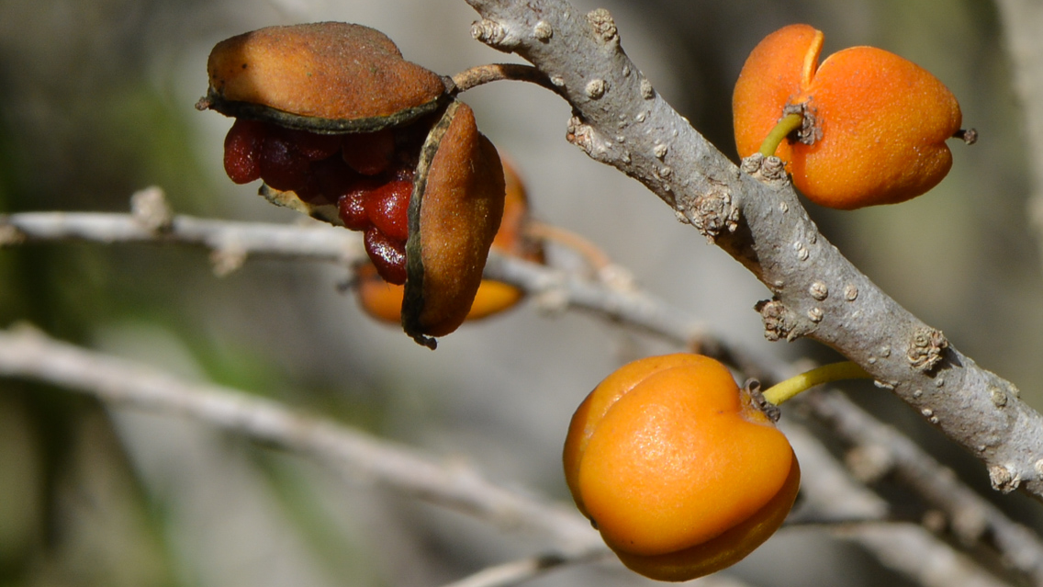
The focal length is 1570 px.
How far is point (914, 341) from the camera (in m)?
0.10
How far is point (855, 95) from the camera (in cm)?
10.3
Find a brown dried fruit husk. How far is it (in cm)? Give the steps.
Pixel: (452, 224)
Edges: (431, 343), (466, 107)
Span in pixels = √((466 - 431)² + (343 - 107)²) = 239 px
Real span ≈ 1.4 cm
Distance from the camera = focal length · real span / span in pixels = 1570 · 1.4 / 239 = 9.2 cm
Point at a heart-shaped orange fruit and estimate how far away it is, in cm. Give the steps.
Pixel: (846, 119)
Edges: (738, 78), (948, 160)
Span in pixels = √((948 - 738)² + (160 - 78)²) = 225 px
Real span ≈ 1.5 cm
Distance from the camera = focal length · real span / span in pixels = 1570 · 1.5 / 225 = 10.5 cm
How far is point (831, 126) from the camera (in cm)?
10.4
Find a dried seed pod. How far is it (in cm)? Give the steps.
Pixel: (366, 155)
Edges: (243, 34), (479, 268)
Span in pixels = √((479 - 243)² + (268 - 34)²) = 332 px
Real span ≈ 1.9 cm
Distance from the camera = focal length · real span / span in pixels = 1570 · 1.9 / 332 = 9.0 cm
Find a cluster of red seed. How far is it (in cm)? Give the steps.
Pixel: (337, 177)
Edges: (229, 130), (409, 208)
Span in pixels = √((409 - 229)² + (208 - 130)²) = 196 px
Real span ≈ 1.2 cm
Distance from the camera = focal length · real span / span in pixels = 1570 · 1.2 / 196 = 9.6 cm
